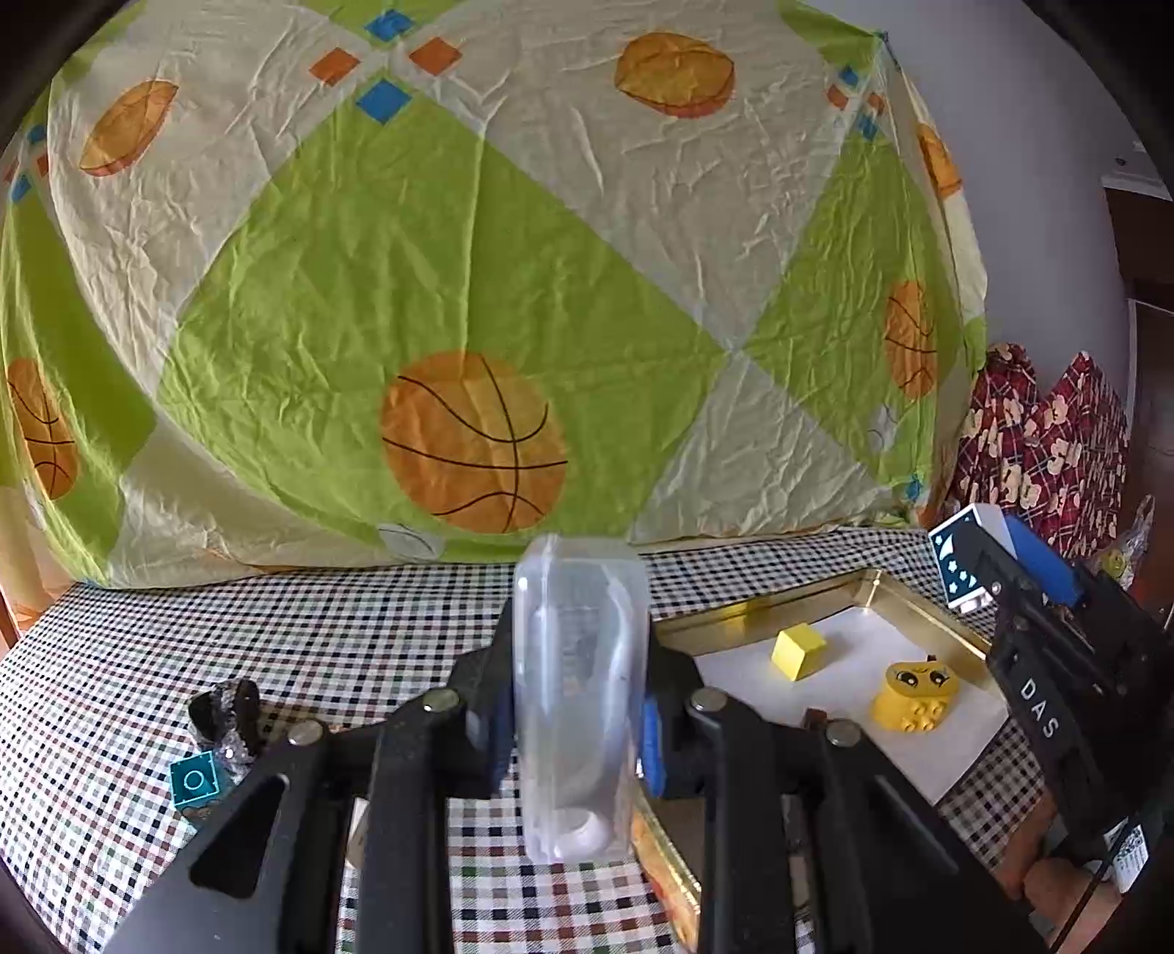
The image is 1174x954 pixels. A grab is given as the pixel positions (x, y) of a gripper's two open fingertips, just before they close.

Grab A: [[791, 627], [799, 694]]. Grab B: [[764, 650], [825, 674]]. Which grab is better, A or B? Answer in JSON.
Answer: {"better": "B", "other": "blocked"}

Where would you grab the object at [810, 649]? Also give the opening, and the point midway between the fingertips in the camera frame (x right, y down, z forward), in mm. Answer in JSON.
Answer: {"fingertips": [[747, 659], [839, 656]], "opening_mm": 77, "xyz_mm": [164, 116, 289]}

